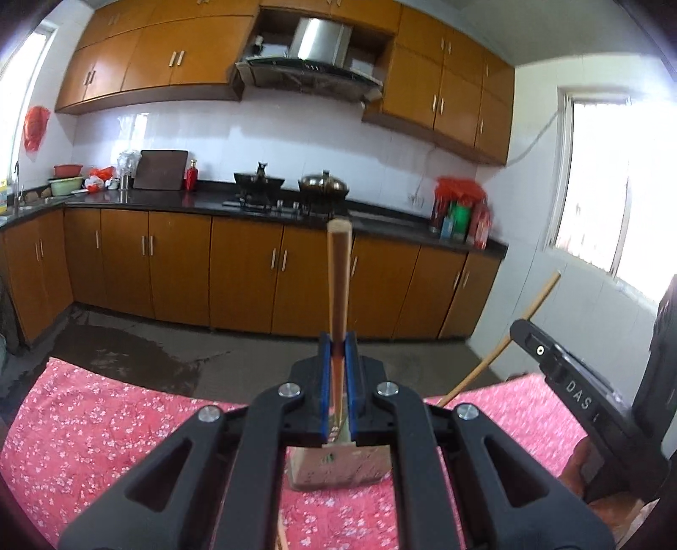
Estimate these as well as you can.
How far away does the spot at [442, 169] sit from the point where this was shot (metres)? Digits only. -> 1.908
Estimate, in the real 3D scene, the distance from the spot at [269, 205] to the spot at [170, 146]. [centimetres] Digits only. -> 99.5
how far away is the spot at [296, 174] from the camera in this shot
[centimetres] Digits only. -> 171.7
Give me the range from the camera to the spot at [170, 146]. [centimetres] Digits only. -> 142.9
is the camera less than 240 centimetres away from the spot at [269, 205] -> Yes
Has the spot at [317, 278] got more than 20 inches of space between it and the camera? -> Yes
